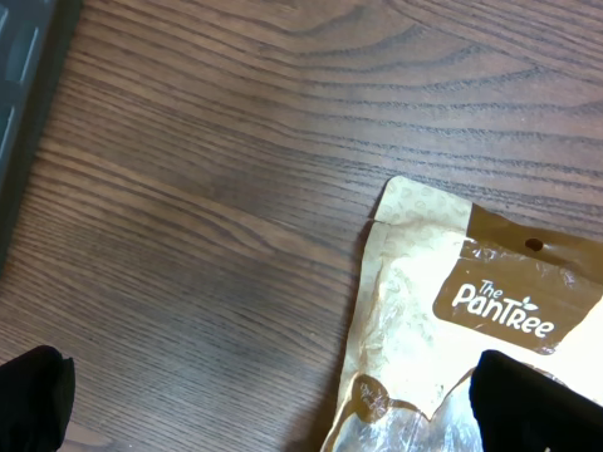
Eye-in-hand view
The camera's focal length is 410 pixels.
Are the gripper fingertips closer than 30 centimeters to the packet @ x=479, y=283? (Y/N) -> Y
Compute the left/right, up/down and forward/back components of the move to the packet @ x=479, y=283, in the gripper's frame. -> 10.8 centimeters to the right, 4.1 centimeters down and 9.7 centimeters forward
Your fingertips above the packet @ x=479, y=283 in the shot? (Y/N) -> N
